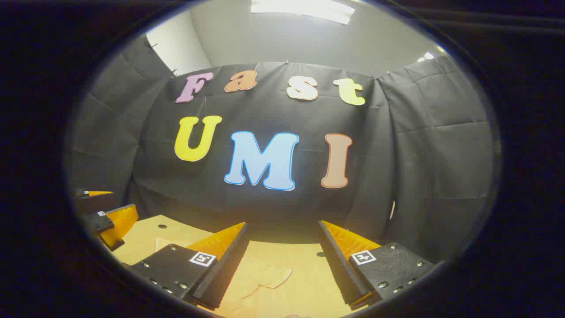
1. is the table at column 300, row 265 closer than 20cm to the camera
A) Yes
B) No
B
